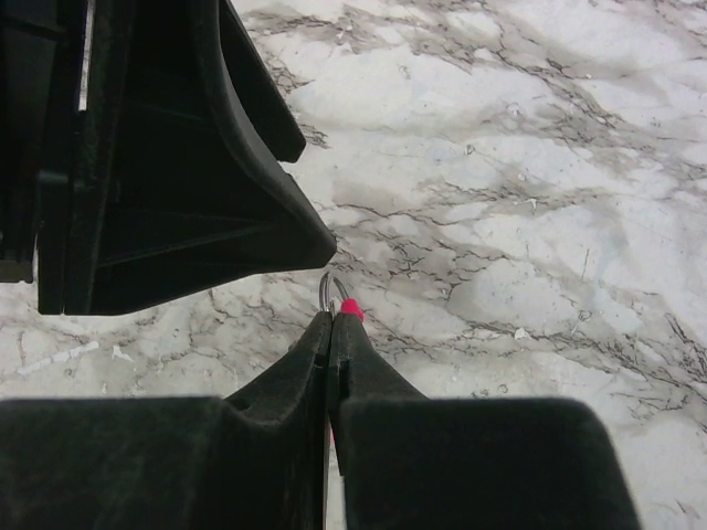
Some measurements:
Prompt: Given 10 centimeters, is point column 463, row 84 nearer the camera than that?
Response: no

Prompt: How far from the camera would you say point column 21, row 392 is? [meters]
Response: about 0.306 meters

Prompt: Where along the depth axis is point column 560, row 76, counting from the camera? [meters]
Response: about 0.317 meters

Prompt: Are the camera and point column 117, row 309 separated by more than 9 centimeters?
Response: yes

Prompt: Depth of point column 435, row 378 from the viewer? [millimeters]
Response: about 283 millimeters

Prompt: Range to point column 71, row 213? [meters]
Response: about 0.080 meters

